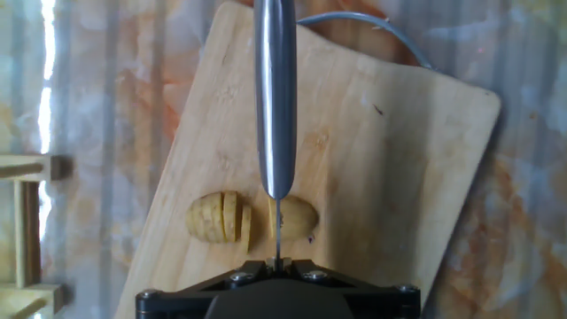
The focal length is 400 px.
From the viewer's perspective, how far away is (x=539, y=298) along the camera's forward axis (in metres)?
0.337

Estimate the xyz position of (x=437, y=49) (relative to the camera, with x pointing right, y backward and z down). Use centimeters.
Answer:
(12.1, -32.3, -8.6)

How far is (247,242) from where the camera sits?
31.3cm

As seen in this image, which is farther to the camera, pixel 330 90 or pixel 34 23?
pixel 34 23

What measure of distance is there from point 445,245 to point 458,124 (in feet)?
0.315

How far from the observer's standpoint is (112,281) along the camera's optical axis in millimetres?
345

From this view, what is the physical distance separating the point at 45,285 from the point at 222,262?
0.519ft

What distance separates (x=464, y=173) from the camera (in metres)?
0.312

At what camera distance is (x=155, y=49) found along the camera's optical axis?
33.0cm

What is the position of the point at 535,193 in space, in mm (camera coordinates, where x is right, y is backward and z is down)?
(205, -331, 31)

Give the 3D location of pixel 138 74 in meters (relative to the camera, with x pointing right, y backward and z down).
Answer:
(-0.122, -0.332, -0.067)

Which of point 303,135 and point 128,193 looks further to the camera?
point 128,193

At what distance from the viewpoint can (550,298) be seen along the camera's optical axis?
337 millimetres

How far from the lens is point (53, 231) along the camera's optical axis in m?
0.344

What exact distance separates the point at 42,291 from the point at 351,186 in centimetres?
27.3

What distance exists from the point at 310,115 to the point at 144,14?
0.159 metres

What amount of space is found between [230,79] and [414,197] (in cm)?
17.1

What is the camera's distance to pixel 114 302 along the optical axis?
0.346m

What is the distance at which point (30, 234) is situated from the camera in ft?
1.115

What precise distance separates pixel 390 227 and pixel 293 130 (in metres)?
0.189

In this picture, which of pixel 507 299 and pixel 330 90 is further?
pixel 507 299
